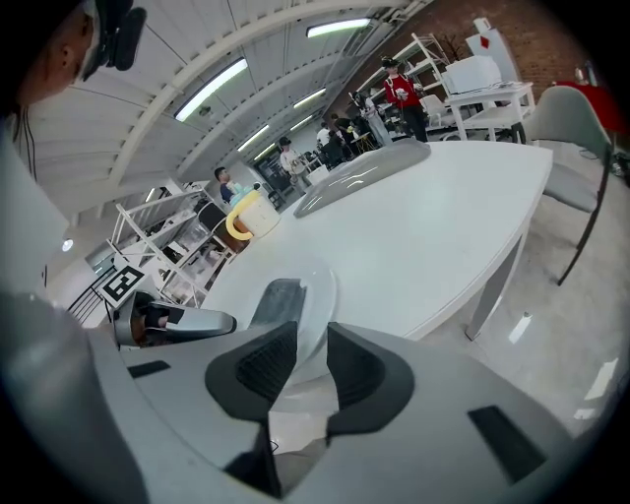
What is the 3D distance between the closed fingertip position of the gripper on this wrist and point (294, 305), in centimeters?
3.0

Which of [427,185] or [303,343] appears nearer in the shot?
[303,343]

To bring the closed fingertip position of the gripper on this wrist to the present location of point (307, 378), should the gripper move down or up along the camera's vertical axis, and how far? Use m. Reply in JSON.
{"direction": "down", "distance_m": 0.042}

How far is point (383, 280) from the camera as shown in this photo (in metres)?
0.12

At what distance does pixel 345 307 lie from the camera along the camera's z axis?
0.12 meters

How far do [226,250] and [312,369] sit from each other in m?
2.70

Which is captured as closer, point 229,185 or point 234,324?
point 234,324

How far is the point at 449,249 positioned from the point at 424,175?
5.99 inches

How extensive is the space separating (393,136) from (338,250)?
14.523 ft

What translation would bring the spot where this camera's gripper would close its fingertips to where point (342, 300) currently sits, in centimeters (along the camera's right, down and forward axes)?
(3.2, -0.8, 2.2)

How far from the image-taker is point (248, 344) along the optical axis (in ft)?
0.22

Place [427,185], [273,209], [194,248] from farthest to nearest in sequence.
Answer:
[194,248] > [273,209] > [427,185]

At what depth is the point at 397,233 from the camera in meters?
0.14

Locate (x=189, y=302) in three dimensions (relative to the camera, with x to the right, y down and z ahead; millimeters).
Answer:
(-1606, 676, 1527)

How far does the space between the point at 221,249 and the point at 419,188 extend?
280.8cm

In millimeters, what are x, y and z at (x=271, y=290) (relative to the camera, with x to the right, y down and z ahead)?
(-49, 47, 163)

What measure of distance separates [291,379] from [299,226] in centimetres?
29.0

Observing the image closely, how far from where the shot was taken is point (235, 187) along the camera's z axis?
436 mm

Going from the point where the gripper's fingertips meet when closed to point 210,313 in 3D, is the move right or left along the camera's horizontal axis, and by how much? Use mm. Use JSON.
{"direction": "left", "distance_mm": 114}

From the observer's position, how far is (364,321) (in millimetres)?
103

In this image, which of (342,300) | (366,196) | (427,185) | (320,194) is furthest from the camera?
(320,194)

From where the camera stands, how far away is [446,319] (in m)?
0.07

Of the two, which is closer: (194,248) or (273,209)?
(273,209)

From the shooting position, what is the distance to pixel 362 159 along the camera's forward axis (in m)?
0.44

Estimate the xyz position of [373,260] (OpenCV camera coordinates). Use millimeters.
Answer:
(59, 10, 140)

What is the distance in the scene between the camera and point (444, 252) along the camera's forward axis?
0.10m

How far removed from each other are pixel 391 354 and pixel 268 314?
12.2 cm
